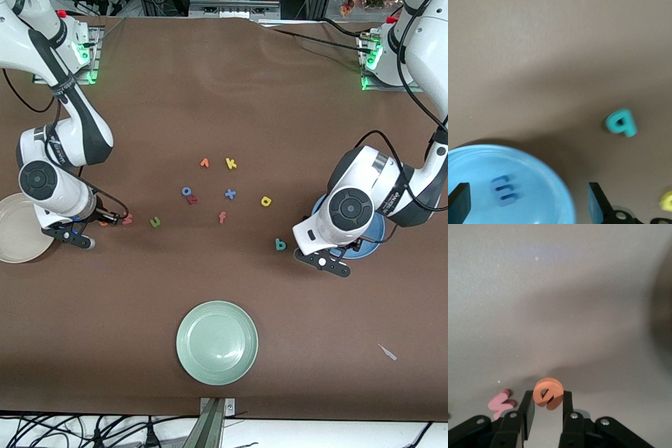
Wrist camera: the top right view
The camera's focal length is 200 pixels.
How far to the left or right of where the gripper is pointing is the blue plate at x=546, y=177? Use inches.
0.6 in to the right

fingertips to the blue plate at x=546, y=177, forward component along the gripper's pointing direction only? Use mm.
approx. 61 mm

